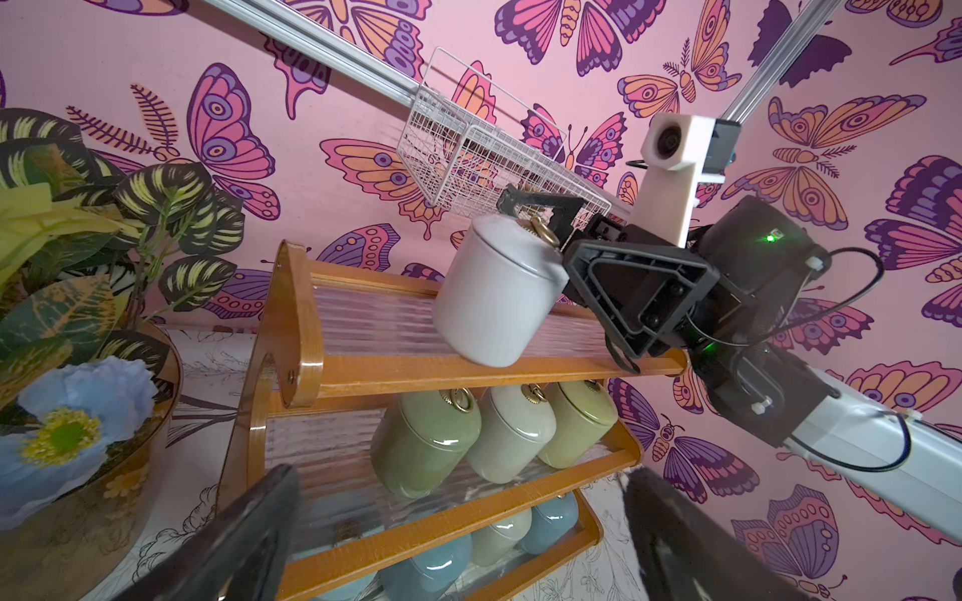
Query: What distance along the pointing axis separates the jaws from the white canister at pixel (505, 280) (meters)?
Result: 0.121
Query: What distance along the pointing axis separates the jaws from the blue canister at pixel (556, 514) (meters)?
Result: 0.195
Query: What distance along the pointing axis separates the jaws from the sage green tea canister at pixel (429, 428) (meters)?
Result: 0.120
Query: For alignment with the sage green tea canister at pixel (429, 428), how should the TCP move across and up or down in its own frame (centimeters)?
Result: left 2.7, then down 10.9
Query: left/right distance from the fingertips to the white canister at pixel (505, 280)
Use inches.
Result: right 1.0
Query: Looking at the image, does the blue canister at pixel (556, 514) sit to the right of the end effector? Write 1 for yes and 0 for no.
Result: 1
